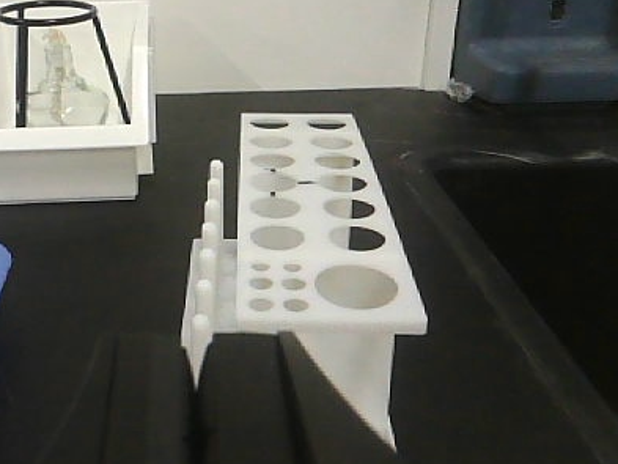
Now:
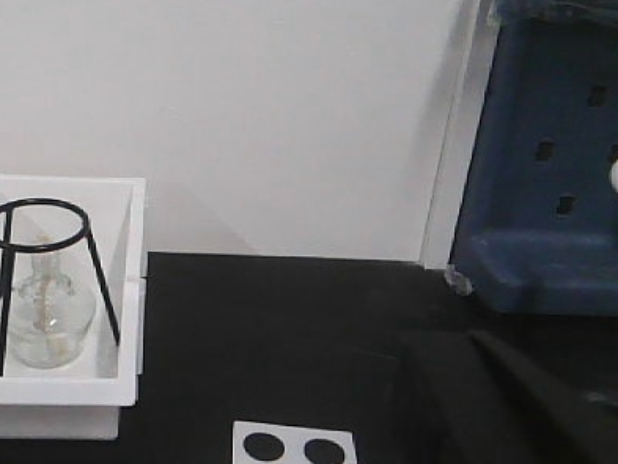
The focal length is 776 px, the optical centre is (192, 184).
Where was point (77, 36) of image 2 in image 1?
out of view
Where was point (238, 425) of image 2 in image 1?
[245, 115]
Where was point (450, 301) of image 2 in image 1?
[452, 107]
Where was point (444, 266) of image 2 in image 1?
[444, 86]
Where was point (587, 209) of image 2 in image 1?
[579, 13]
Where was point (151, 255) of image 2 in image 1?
[158, 96]
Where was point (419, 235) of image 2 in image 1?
[419, 60]
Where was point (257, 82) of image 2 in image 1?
out of view
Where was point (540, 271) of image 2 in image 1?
[536, 63]
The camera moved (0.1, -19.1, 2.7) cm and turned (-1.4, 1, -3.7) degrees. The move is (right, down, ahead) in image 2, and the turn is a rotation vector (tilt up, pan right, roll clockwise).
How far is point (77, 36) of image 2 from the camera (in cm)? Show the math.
Match in image 1: out of view, so can't triangulate
Estimated depth ≈ 71.4 cm
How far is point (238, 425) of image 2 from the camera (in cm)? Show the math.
Match in image 1: (245, 115)
Lens distortion: small
With the camera's turn undone = (245, 115) rotated by (1.4, -1, 3.7) degrees = (236, 99)
Disparity in y = 99 − 425 = -326 px
Pixels from centre = 99 − 184 = -85 px
Depth = (focal length × move down − pixels from centre × move ahead) ÷ disparity = (776 × (-19.1) − (-85) × 2.7) ÷ (-326) = (-14821.6 − (-229.5)) ÷ (-326) = -14592.1 ÷ (-326) = 44.8 cm
